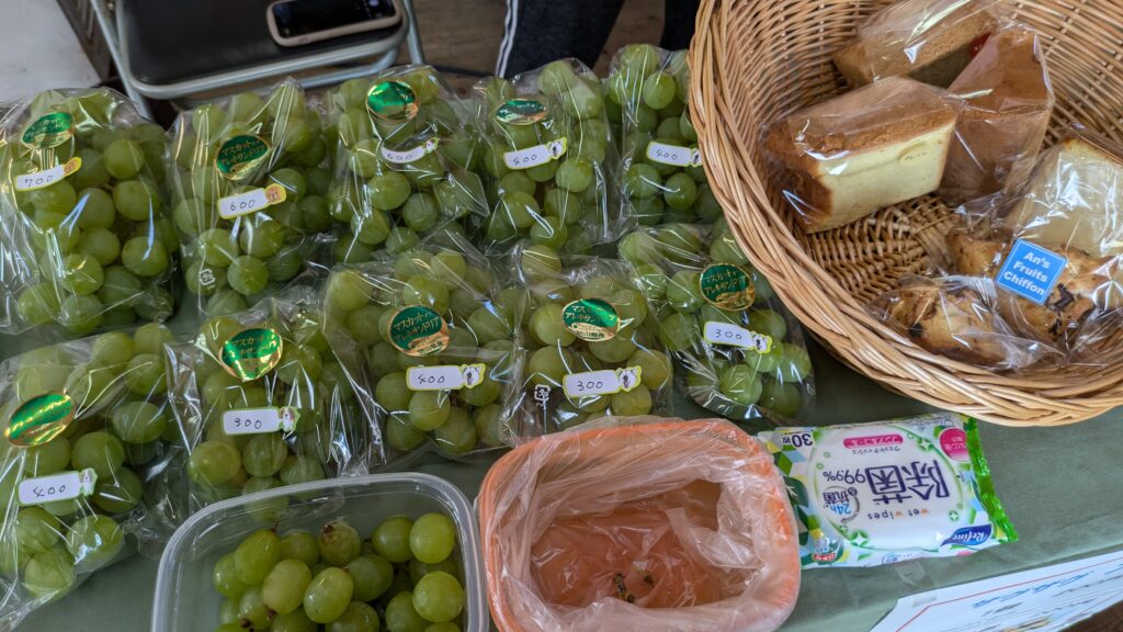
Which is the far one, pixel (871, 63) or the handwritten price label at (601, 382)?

pixel (871, 63)

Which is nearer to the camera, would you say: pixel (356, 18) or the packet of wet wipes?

the packet of wet wipes

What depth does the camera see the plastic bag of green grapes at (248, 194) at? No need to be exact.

roughly 27 inches

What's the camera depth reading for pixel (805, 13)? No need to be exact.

roughly 30 inches

